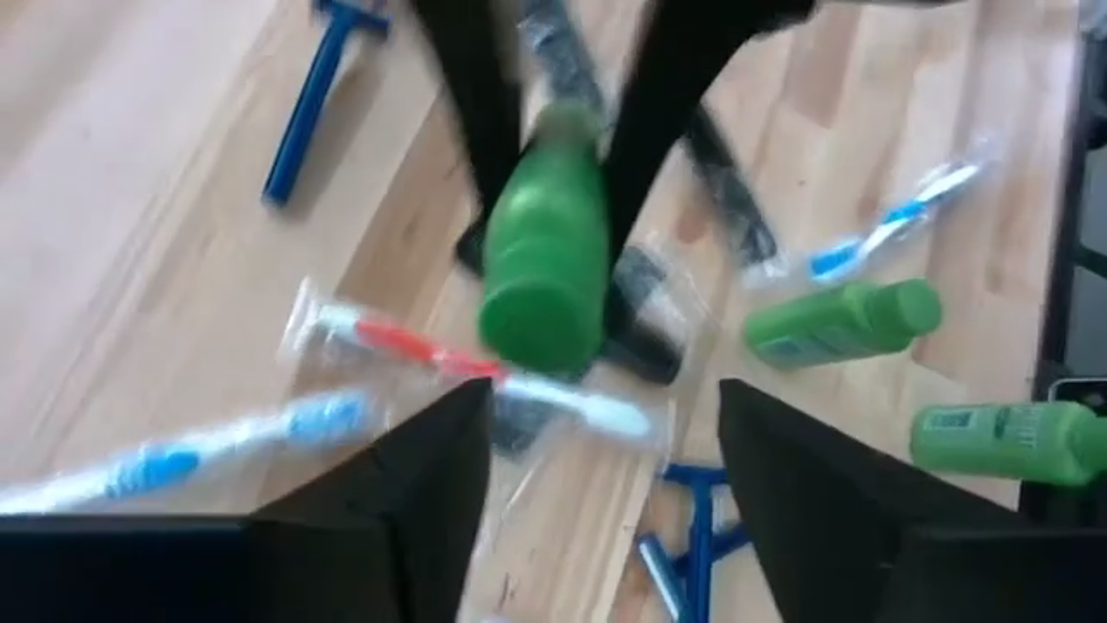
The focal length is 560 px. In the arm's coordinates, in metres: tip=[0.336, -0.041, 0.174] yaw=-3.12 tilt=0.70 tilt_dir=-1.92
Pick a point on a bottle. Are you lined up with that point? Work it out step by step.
Bottle: pixel (545, 244)
Going straight down, the gripper lands at: (476, 458)
Offset right in the picture ≈ -0.015 m, ignoring height (the point only appears right of the landing spot because of the viewpoint)
Offset up in the picture ≈ 0.029 m
Picture right, in the arm's axes = (cos(yaw), sin(yaw)) = (cos(-3.12), sin(-3.12)) = (-1.000, -0.022)
Picture up, in the arm's axes = (-sin(yaw), cos(yaw)) = (0.022, -1.000)
Move = offset right * picture right + offset up * picture up = -0.015 * (-1.000, -0.022) + 0.029 * (0.022, -1.000) = (0.016, -0.029) m
New position = tip + move = (0.336, -0.041) + (0.016, -0.029) = (0.352, -0.070) m
Length of the move = sqrt(0.016^2 + (-0.029)^2) = 0.033 m
Lined up (within 0.02 m)? 0.033 >= 0.02, so no
